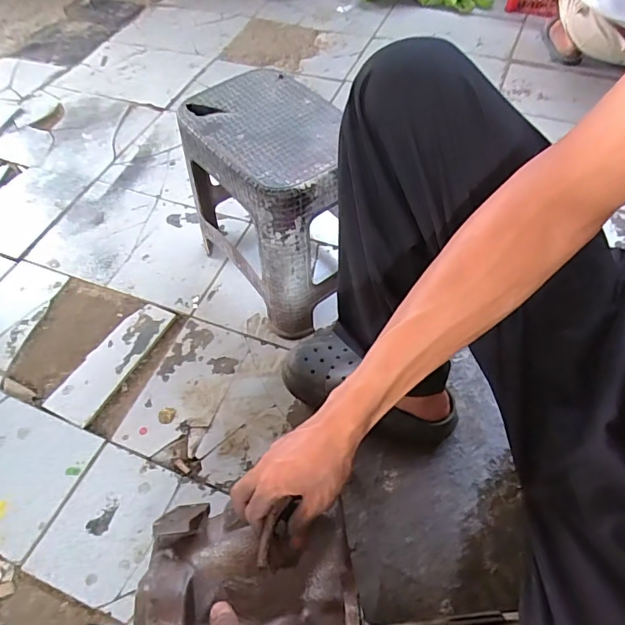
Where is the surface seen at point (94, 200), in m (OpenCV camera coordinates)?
(-0.482, -0.247, 1.045)

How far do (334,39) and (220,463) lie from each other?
127.7 centimetres

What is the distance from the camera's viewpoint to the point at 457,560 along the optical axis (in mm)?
619

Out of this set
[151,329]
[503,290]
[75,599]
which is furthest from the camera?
[151,329]

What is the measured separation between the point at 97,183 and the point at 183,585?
93.1cm

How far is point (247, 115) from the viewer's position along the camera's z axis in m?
0.696

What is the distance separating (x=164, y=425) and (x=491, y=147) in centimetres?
60.5

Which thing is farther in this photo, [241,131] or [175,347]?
[175,347]

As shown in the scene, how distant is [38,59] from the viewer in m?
1.417

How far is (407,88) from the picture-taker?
1.299 feet

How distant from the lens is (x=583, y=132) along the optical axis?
11.64 inches

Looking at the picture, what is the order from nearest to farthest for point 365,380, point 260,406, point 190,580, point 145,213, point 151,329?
point 365,380 < point 190,580 < point 260,406 < point 151,329 < point 145,213

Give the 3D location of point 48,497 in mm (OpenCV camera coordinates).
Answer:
(-381, 267, 677)

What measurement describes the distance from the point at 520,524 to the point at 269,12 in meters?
1.568

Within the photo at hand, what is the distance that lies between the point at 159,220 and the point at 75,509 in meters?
0.583

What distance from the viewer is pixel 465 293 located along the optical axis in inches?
13.93

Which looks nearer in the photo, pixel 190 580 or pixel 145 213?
pixel 190 580

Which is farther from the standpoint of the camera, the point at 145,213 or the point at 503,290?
the point at 145,213

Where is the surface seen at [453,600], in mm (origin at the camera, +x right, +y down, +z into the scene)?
(179, 366, 588)

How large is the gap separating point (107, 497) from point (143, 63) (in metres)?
1.219

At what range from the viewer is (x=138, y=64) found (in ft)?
4.509

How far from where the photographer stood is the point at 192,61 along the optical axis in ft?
4.407

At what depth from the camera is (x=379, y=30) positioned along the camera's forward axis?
1.411m
